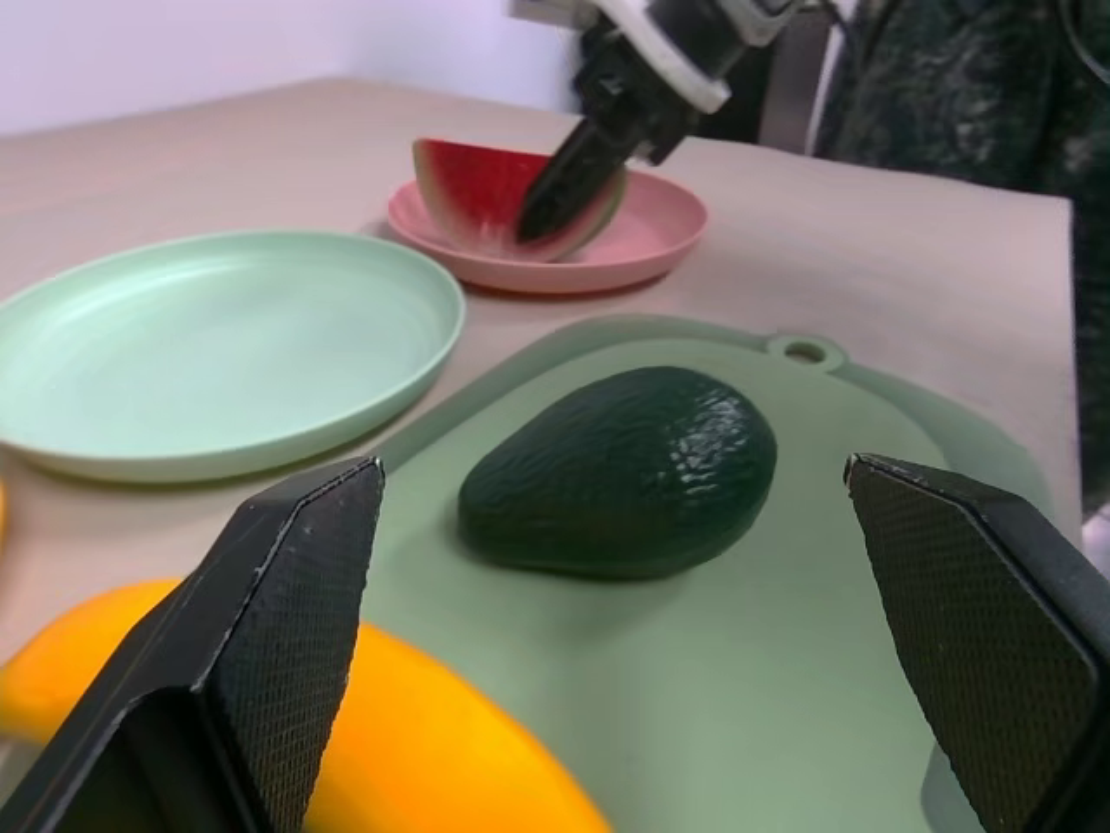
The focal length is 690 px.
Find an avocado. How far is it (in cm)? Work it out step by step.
Pixel: (642, 476)
Opposite edges: (470, 472), (772, 472)
Size in the image = 772 - 470 = 302 px
Physical size ≈ 8.3 cm
Distance from the camera = focal length * physical size / size in the image = 690 * 8.3 / 302 = 19.0 cm
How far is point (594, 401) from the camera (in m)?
0.191
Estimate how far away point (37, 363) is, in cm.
28.0
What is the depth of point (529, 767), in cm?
12.1
